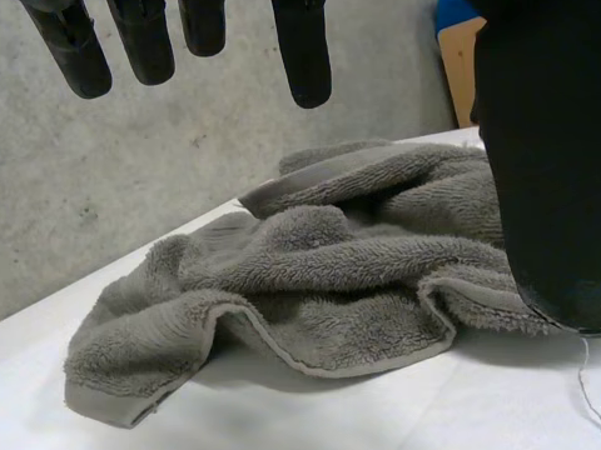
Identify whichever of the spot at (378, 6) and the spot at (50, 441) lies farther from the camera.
spot at (378, 6)

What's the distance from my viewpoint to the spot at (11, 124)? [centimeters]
58.1

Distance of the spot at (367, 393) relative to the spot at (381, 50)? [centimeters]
100.3

